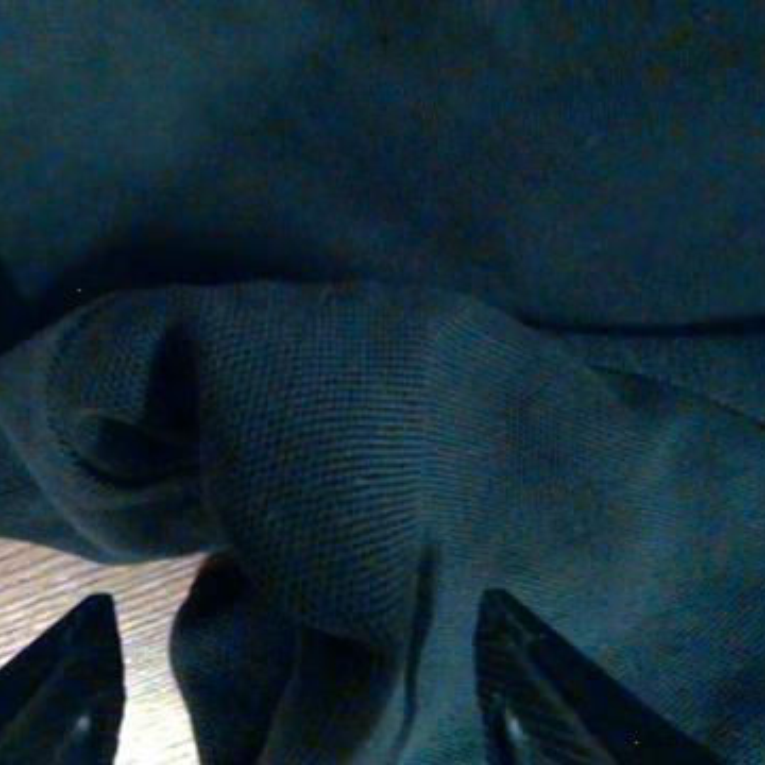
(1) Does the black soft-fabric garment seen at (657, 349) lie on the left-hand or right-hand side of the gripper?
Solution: right
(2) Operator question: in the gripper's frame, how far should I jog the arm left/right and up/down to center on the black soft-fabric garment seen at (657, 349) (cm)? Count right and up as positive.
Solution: (6.6, 2.2)
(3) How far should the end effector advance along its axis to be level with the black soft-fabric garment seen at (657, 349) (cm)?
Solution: 4.6
